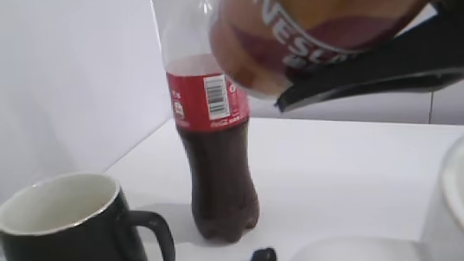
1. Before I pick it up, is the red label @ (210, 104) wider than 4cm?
yes
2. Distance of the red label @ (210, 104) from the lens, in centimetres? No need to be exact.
32cm
